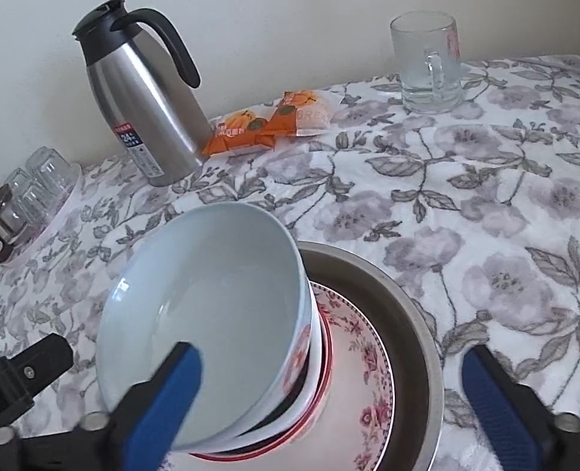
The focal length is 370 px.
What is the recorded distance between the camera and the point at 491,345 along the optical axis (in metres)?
0.222

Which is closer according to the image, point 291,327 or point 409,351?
point 291,327

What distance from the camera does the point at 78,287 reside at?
43.2 cm

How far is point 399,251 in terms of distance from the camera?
0.998ft

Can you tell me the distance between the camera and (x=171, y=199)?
1.570ft

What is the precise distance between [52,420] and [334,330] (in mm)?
345

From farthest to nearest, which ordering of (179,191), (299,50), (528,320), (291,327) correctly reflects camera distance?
(299,50)
(179,191)
(528,320)
(291,327)

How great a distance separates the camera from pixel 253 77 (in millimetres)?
565

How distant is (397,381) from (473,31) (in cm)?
54.0

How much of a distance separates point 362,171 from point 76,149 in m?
0.638

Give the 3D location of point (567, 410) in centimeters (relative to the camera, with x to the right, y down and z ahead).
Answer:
(18.1, 11.7, 17.0)

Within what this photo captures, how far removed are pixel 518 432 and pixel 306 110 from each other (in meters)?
0.425

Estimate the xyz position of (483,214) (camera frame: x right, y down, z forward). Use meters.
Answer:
(0.170, -0.020, 0.292)

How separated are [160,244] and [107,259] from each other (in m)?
0.319

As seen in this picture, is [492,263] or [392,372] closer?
[392,372]

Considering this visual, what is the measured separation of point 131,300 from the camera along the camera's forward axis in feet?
0.586

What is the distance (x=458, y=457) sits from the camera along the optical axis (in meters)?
0.184

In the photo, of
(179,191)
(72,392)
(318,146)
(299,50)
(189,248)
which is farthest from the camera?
(299,50)

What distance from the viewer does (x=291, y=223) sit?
14.61 inches

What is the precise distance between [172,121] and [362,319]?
376 millimetres

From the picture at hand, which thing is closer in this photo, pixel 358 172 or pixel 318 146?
pixel 358 172

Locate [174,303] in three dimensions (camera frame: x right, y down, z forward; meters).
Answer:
(-0.062, 0.036, 0.186)

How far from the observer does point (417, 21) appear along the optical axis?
14.25 inches
